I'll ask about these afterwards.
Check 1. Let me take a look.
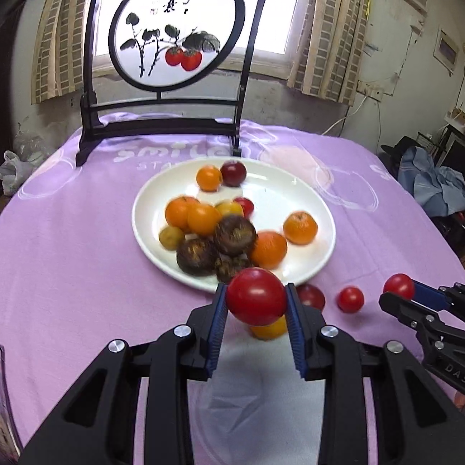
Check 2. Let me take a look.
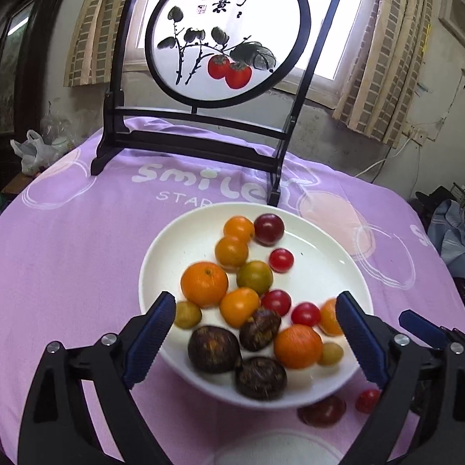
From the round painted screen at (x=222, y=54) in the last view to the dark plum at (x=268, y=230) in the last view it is 286 mm.
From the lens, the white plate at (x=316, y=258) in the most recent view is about 300 mm away.
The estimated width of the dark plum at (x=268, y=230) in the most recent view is 39 mm.
